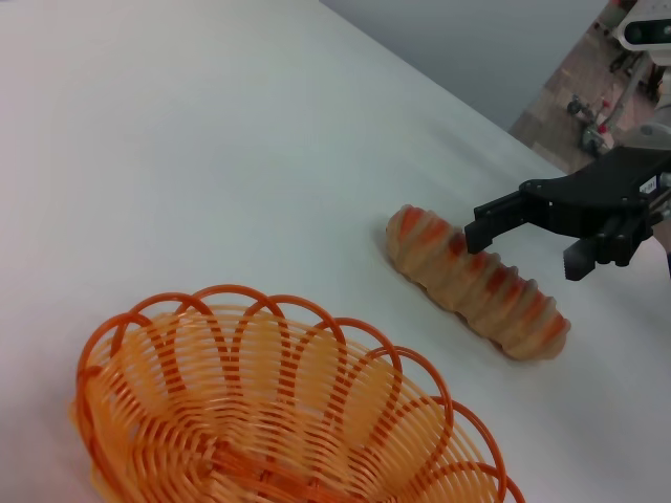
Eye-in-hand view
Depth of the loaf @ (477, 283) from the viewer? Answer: around 40.1cm
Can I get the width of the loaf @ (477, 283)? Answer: around 4.6cm
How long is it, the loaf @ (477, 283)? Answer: around 13.7cm
